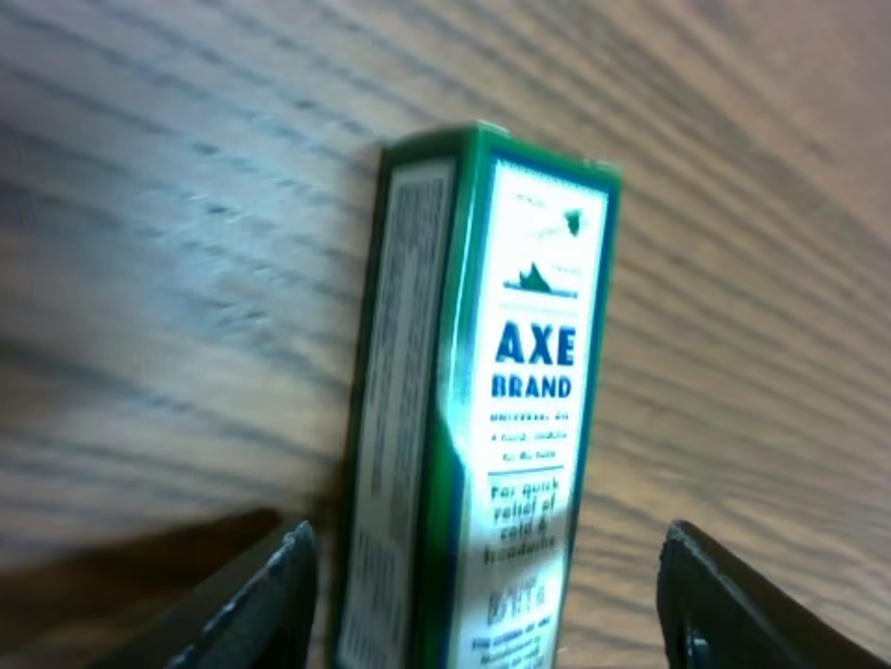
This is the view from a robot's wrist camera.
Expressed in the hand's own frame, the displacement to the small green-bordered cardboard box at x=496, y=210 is 0.1 inches right, 2.0 inches up and 0.5 inches forward.
